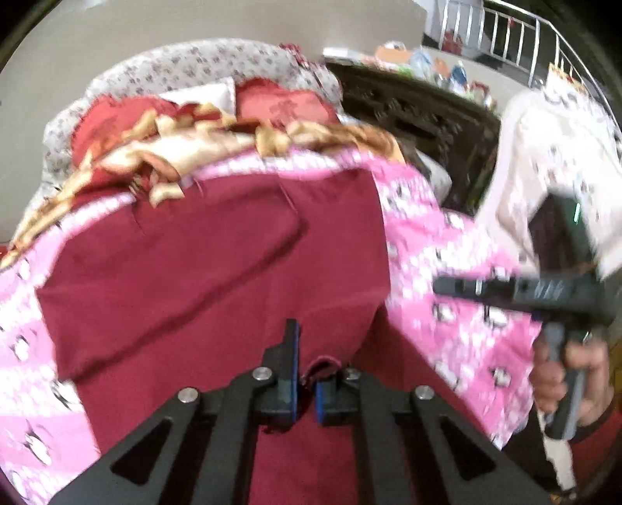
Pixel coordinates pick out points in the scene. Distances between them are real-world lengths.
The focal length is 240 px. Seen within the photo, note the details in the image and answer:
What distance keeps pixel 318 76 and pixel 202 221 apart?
102.3 centimetres

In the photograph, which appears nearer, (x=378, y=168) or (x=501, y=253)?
(x=501, y=253)

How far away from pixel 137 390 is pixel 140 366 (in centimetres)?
2.6

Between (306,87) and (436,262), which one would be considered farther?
(306,87)

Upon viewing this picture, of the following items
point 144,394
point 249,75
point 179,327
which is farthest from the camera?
point 249,75

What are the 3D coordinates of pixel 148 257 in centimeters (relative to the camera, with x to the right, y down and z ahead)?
(-17.8, -1.0, 23.8)

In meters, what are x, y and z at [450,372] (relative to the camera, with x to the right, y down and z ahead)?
(0.172, 0.122, 0.214)

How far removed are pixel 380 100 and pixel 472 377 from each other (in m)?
1.23

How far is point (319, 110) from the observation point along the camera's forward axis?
78.0 centimetres

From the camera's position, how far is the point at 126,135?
1.231 feet

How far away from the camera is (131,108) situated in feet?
1.47

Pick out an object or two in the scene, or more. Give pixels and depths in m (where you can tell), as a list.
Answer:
- maroon garment (194, 253): 0.251 m
- grey floral cushion (175, 66)
- white printed cloth (564, 136)
- pink penguin-print blanket (447, 253): 0.350 m

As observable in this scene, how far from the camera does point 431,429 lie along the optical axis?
0.05 meters

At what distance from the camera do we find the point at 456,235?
0.38 metres

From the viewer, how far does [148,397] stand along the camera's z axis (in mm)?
164

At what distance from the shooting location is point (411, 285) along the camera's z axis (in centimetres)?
31.1

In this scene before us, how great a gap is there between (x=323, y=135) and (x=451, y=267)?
0.40m

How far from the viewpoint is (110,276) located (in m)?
0.21
